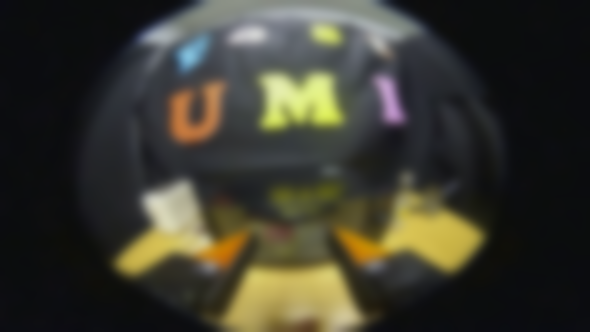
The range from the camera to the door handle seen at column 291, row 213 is 18.4 centimeters.
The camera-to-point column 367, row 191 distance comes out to 21.4 centimeters.
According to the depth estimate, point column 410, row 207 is 27.7 centimeters from the camera.
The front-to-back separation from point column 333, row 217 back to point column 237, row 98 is 30.2 centimeters.
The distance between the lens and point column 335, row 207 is 19.4 centimeters.
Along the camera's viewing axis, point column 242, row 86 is 50.2 centimeters out.
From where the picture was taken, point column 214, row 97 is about 49.2 centimeters away.
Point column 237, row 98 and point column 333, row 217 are 58.3 centimeters apart.
